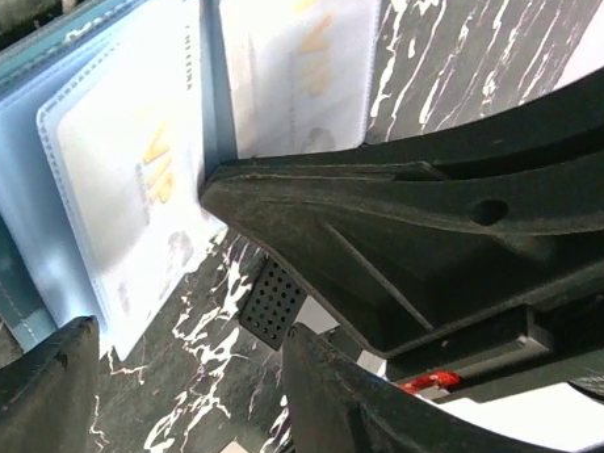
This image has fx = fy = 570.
Of pixel (542,11) and pixel (310,336), the camera is closer to pixel (310,336).
Pixel (535,87) appears at a camera distance of 55.4 cm.
Measured from the camera, pixel (515,388) is 17.5 cm away.
